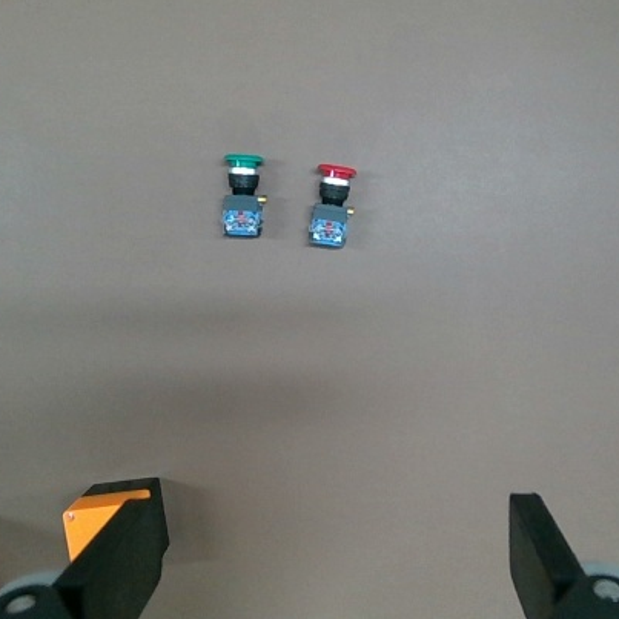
**Please report the left/right offset of the red cap located at (334, 171) from the gripper. Use centimetres.**
Left: 2 centimetres.

**Would the jaws have to travel up or down in the wrist-cam image to be aimed directly at the red cap located at (334, 171)?**
Up.

**What advance is still needed to bring the fingertips level with the red cap located at (334, 171)? Use centimetres.**
Around 42 centimetres.

